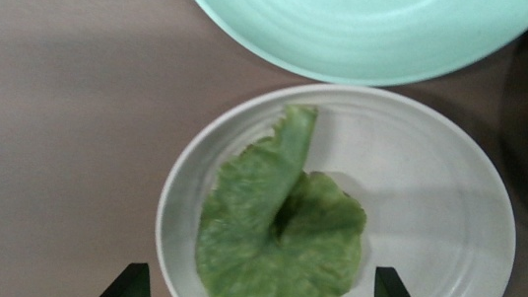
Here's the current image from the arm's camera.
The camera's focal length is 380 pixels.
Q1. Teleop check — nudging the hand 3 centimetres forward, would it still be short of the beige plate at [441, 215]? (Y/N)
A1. Y

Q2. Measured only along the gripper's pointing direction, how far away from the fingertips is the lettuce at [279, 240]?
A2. 6.2 centimetres

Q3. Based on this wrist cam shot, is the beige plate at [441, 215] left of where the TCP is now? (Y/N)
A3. N

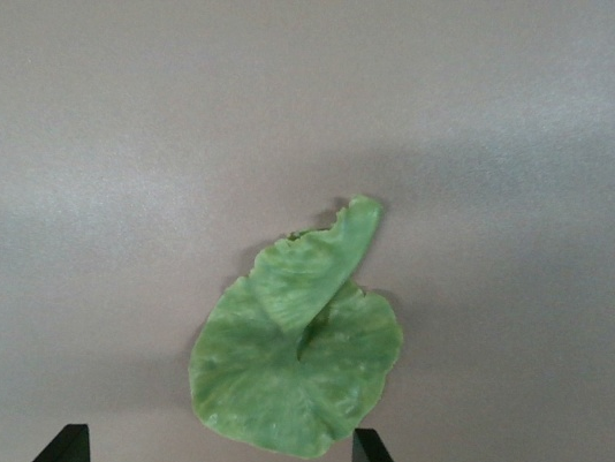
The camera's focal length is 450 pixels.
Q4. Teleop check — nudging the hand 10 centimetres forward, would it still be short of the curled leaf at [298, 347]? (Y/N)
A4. N

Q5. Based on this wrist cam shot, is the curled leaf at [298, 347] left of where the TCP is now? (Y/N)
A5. N

